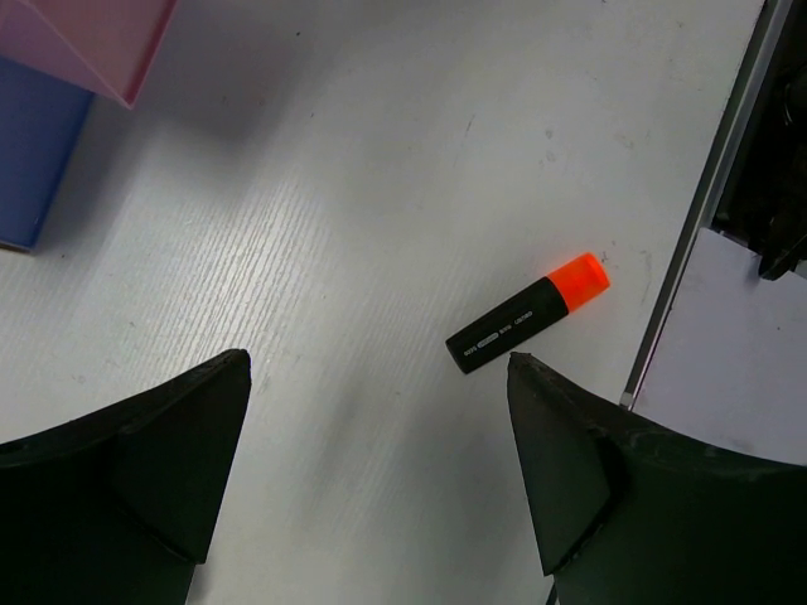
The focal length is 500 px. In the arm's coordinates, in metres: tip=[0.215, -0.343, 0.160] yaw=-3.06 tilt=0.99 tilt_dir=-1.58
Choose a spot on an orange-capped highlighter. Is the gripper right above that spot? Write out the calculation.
Orange-capped highlighter: pixel (530, 315)
Where the gripper would land: (353, 358)
Offset right in the image ≈ 0.103 m
Offset up in the image ≈ 0.026 m
Image right, in the arm's axes = (cos(yaw), sin(yaw)) = (cos(-3.06), sin(-3.06)) = (-0.997, -0.082)
Image up, in the arm's axes = (-sin(yaw), cos(yaw)) = (0.082, -0.997)
Move = offset right × image right + offset up × image up = 0.103 × (-0.997, -0.082) + 0.026 × (0.082, -0.997) = (-0.101, -0.034) m
New position = tip + move = (0.215, -0.343) + (-0.101, -0.034) = (0.114, -0.377) m
Length of the move = √((-0.101)² + (-0.034)²) = 0.107 m
Lined up (within 0.02 m)? 0.107 ≥ 0.02, so no
